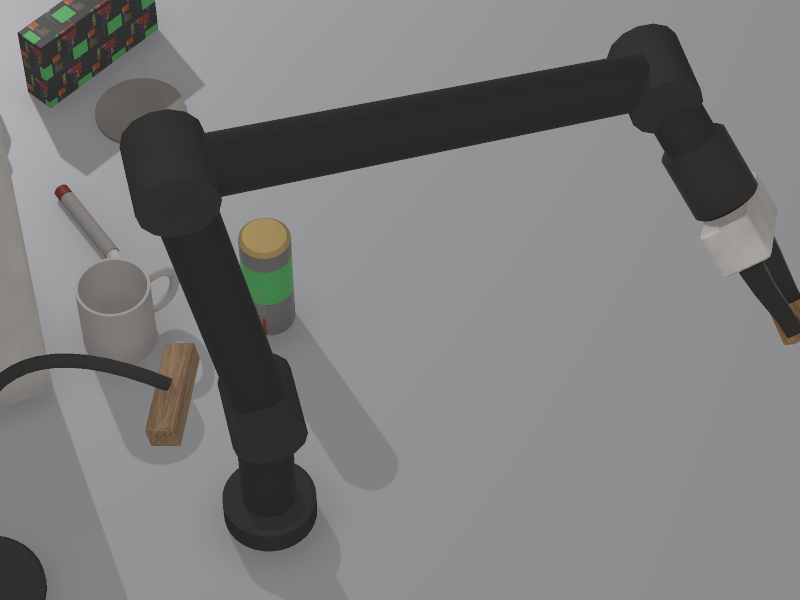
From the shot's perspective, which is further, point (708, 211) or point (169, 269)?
point (169, 269)

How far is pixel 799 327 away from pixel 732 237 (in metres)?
0.12

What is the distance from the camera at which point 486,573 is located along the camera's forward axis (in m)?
2.22

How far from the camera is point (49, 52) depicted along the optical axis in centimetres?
253.6

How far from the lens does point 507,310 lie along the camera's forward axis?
2417 mm

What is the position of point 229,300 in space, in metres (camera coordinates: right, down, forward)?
(-0.144, 0.000, 1.948)

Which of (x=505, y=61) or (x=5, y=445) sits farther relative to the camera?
(x=505, y=61)

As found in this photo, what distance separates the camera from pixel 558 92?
204.6 centimetres

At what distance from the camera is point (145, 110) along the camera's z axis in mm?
2588

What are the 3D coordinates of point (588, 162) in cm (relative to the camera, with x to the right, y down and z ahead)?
(20.8, -15.2, 254.6)

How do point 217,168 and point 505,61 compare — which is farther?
point 505,61

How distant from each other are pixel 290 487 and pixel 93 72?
65.5cm

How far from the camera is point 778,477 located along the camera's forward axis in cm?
228.7

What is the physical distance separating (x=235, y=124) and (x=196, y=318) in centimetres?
64.1

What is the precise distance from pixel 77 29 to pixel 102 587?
0.67 m

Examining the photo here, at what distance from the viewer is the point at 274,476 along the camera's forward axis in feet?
7.10

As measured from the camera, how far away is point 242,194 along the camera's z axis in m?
2.52
